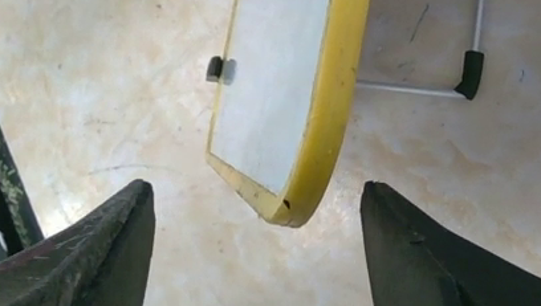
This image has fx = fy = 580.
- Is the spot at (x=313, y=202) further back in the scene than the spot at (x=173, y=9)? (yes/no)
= No.
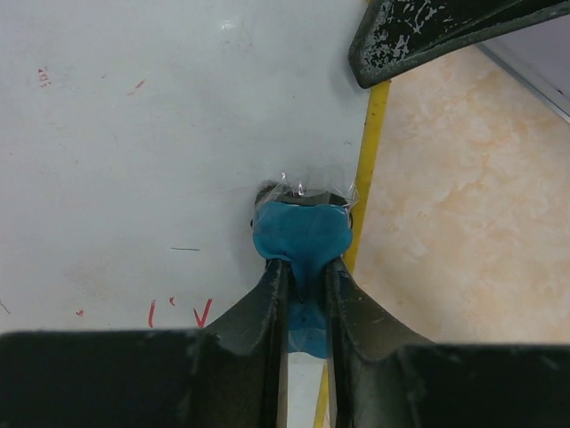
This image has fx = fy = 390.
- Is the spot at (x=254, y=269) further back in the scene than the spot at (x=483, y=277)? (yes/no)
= No.
